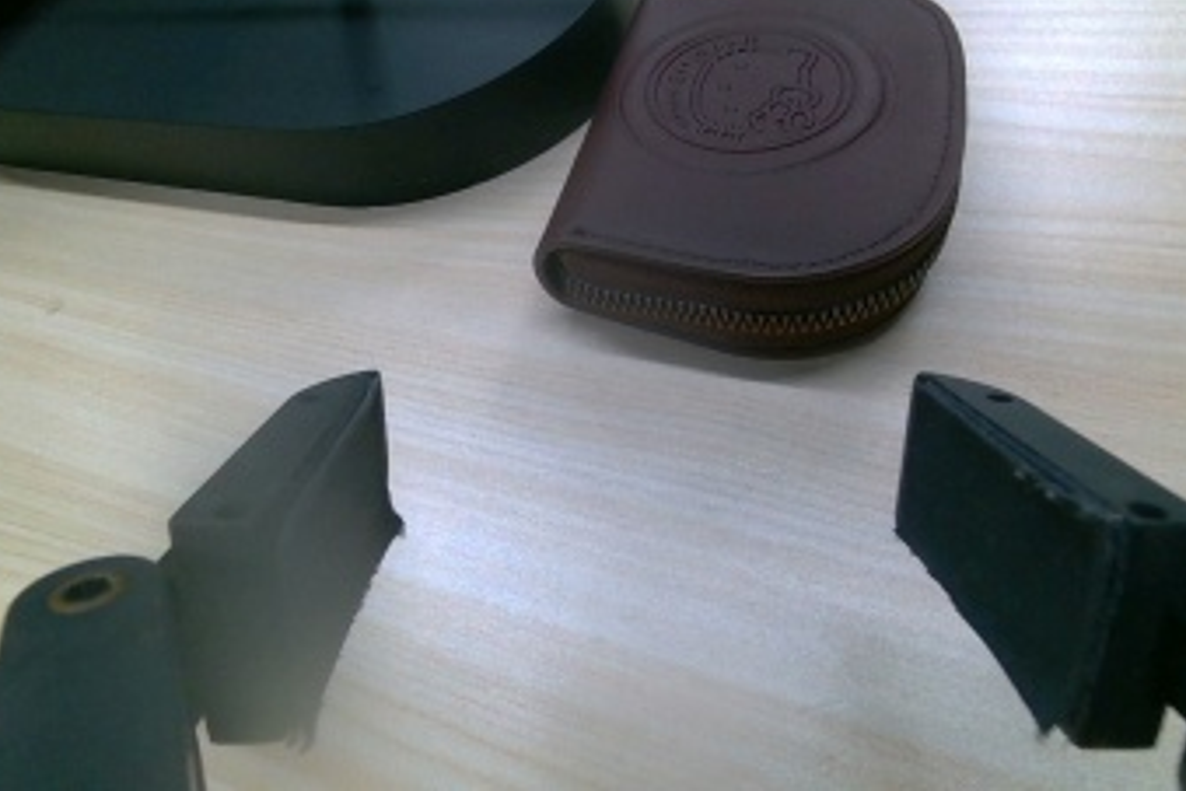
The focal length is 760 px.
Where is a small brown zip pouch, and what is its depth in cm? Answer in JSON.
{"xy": [753, 211], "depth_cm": 15.8}
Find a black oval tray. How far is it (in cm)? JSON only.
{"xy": [334, 78], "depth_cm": 25.9}
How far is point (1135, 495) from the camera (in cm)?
6.7
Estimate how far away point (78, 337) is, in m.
0.22
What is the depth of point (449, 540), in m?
0.16
